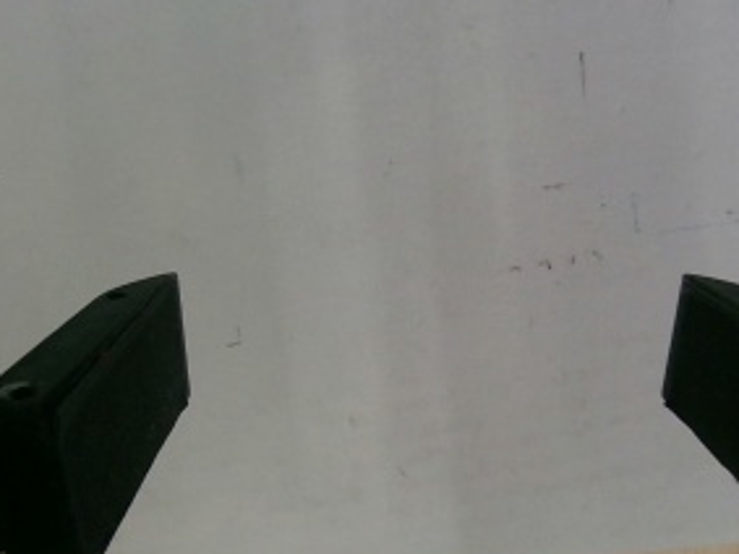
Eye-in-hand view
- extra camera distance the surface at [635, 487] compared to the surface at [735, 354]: 13.2cm
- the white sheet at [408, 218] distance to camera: 20.4cm
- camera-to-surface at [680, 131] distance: 19.5cm
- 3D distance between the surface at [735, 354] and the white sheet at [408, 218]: 13.2cm
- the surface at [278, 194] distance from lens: 20.5cm
